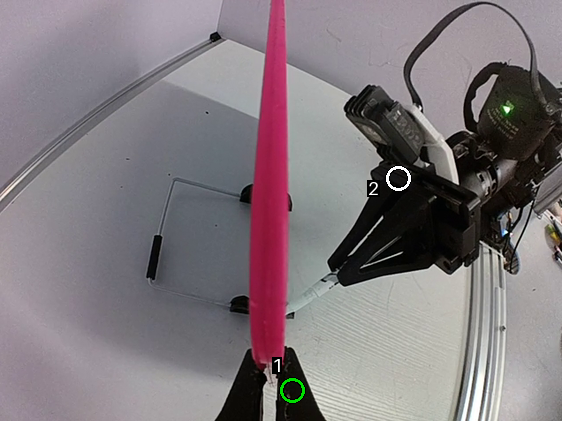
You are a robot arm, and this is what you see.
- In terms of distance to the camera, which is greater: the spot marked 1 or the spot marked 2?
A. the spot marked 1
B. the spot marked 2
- B.
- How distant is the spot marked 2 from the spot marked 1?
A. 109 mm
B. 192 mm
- B.
